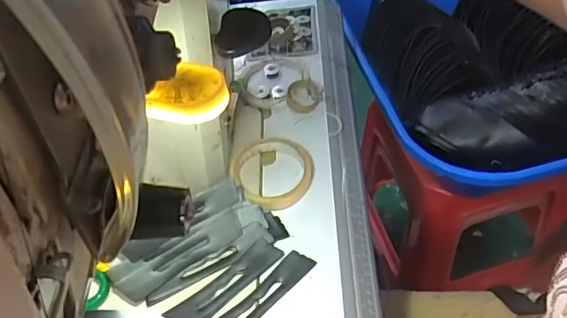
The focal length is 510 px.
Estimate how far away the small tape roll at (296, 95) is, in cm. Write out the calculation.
Edges: (286, 97), (322, 97)
Real size ≈ 4.5 cm
Size in pixels = 322 − 286 = 36 px
Depth = focal length × real size ÷ size in pixels = 510 × 4.5 ÷ 36 = 63.8 cm
